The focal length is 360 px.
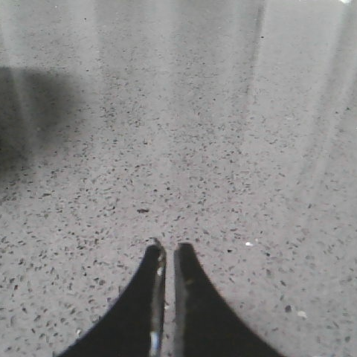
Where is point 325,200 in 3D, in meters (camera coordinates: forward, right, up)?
(0.202, 0.080, -0.012)

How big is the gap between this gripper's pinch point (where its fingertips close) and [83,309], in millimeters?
50

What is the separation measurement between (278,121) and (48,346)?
8.22 inches

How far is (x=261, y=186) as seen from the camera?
21.0cm

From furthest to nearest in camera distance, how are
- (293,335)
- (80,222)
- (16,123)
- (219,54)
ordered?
(219,54) > (16,123) > (80,222) > (293,335)

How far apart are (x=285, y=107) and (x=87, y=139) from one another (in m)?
0.155

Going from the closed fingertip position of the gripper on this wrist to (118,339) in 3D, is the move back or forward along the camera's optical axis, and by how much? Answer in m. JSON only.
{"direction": "back", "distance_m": 0.050}

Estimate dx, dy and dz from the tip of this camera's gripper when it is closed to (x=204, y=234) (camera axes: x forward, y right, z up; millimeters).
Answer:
(61, 16, 2)

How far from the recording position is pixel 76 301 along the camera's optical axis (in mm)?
148

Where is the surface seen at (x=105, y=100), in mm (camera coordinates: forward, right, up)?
(290, -59, 62)

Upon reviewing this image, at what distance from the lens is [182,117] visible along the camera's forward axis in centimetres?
27.2

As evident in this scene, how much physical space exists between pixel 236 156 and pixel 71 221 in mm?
110

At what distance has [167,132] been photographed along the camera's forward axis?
254mm

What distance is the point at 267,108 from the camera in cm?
28.7

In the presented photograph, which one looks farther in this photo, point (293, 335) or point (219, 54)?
point (219, 54)

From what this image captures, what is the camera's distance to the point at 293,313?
0.148 m

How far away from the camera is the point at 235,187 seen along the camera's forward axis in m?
0.209

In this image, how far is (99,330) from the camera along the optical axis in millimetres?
72

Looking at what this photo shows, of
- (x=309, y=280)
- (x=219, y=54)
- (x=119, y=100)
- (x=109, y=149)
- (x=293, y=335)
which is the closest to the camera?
(x=293, y=335)

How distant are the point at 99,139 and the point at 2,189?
0.227 ft

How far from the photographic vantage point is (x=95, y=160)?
0.738 feet

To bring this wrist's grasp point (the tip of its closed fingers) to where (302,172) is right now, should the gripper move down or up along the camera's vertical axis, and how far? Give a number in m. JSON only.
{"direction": "up", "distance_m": 0.033}

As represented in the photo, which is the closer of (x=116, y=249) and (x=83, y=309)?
(x=83, y=309)

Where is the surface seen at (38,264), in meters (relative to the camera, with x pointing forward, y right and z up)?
(0.162, -0.062, -0.038)

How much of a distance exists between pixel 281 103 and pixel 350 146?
0.226 ft

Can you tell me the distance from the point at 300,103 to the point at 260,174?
10.7cm

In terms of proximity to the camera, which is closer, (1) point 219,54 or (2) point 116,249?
(2) point 116,249
